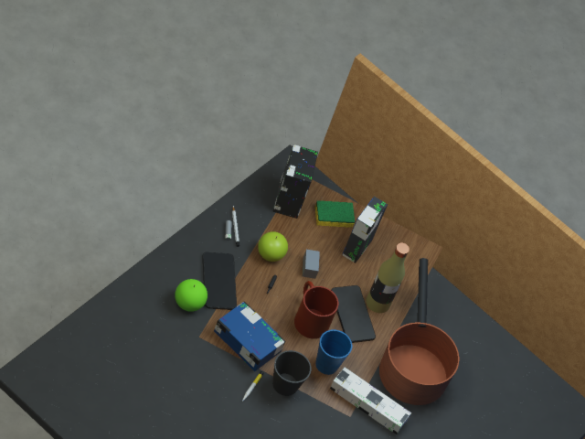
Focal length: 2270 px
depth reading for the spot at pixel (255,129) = 6.85 meters.
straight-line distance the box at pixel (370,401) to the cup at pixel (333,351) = 0.16 meters.
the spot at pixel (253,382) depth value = 5.21 meters.
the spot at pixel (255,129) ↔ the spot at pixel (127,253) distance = 0.63 meters.
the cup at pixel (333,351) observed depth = 5.29 meters.
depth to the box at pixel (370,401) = 5.21 meters.
